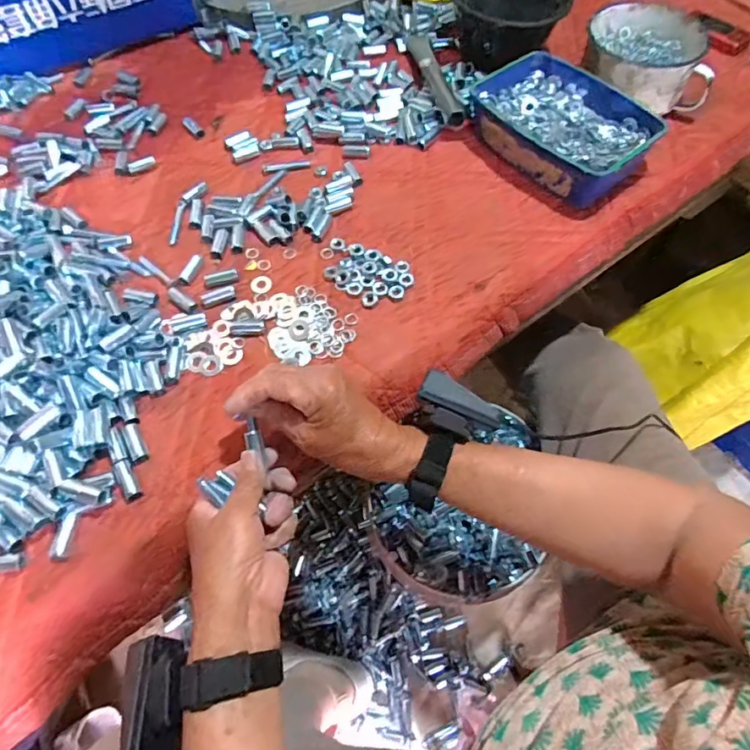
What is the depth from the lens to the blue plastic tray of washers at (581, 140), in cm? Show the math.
Opposite edges: (487, 75), (633, 174)
Real span across the line of sight ≈ 21.6 cm
Span in the image = √((633 - 487)² + (174 - 75)²) = 176 px
Focal length ≈ 510 px
Depth = focal length × real span / span in the image = 510 × 21.6 / 176 = 62.6 cm
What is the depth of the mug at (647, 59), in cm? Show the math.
Opposite edges: (581, 65), (709, 66)
Real span across the line of sight ≈ 17.0 cm
Span in the image = √((709 - 581)² + (66 - 65)²) = 128 px
Depth = focal length × real span / span in the image = 510 × 17.0 / 128 = 67.7 cm
